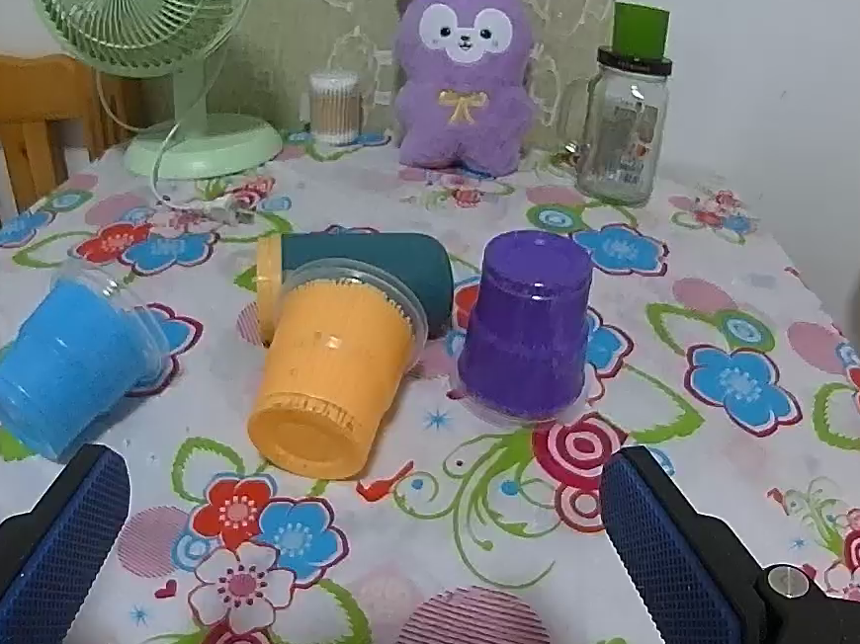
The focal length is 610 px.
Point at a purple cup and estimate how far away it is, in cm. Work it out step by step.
Location: (527, 329)
Edges: (509, 416), (554, 235)
Span in pixels = sqrt((554 - 509)^2 + (416 - 235)^2) = 187 px
True span: about 9.1 cm
Distance = focal length * true span / span in pixels = 610 * 9.1 / 187 = 29.7 cm
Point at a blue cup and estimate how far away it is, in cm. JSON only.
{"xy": [72, 373], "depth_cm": 25.6}
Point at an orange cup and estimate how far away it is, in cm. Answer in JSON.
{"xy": [339, 378], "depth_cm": 24.6}
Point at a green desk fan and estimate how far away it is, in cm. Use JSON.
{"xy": [146, 3], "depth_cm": 45.3}
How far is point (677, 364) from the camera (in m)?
0.333
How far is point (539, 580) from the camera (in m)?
0.216
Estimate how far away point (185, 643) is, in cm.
19.0
